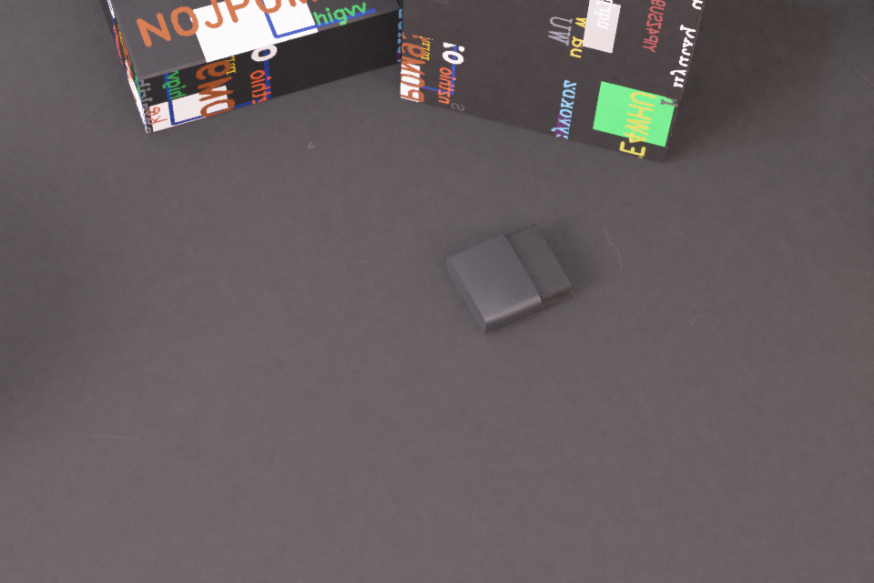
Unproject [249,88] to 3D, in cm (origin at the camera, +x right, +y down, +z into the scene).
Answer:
(-5.9, -6.4, 64.7)

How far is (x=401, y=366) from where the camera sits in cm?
61.2

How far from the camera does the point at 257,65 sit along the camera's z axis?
0.638 m

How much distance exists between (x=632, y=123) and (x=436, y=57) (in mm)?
64

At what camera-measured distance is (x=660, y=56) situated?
1.979 ft

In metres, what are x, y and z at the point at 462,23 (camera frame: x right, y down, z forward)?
(0.007, -0.080, 0.616)

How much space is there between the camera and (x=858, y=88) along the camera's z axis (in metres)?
0.667

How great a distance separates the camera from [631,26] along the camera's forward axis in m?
0.595

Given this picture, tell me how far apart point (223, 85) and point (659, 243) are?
0.471 feet

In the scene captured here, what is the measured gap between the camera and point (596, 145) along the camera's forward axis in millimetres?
651

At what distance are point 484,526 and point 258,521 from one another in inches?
2.54

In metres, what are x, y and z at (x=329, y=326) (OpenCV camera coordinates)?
(-0.032, 0.010, 0.617)

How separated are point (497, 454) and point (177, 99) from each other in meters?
0.150

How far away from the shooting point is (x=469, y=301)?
61.9cm

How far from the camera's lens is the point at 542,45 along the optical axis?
61.4cm

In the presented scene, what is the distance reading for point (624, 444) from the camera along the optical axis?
602mm

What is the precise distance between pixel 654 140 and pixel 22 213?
19.6cm

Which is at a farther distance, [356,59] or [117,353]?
[356,59]
